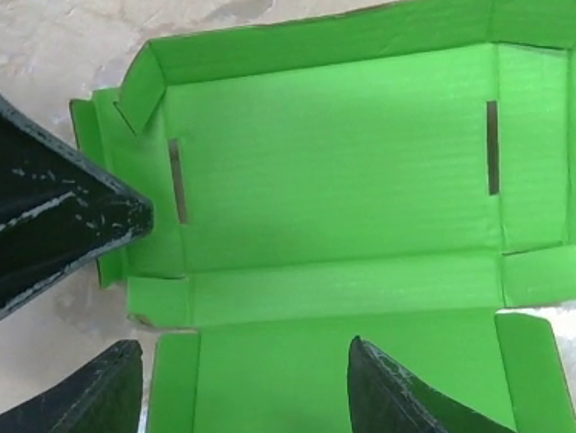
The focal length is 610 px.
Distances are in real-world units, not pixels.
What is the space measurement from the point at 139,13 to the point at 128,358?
207mm

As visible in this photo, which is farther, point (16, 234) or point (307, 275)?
point (307, 275)

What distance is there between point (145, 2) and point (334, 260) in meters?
0.152

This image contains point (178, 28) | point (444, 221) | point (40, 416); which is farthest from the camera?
point (178, 28)

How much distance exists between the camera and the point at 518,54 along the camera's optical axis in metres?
0.226

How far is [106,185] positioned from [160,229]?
0.205ft

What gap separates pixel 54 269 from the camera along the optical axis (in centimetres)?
17.8

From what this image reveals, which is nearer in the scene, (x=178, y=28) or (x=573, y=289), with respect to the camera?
(x=573, y=289)

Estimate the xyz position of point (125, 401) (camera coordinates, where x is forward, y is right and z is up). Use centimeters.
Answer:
(12.3, -3.5, -3.9)

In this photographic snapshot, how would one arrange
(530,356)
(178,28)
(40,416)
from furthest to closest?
(178,28)
(530,356)
(40,416)

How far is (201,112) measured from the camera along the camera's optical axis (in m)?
0.241

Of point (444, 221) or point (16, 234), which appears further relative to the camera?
point (444, 221)

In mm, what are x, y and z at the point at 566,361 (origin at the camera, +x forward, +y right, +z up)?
(226, 103, -54)

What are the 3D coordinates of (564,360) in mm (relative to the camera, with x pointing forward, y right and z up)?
(226, 103, -54)

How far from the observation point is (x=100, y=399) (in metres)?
0.104

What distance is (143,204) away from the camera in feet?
0.660

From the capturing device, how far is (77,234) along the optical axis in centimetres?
18.4

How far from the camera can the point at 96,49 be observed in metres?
0.286

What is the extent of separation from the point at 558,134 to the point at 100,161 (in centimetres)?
17.0

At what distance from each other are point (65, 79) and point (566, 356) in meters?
0.246

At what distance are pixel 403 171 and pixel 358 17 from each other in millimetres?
59

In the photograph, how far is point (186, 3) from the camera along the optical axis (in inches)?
11.26

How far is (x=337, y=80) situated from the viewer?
0.236 m
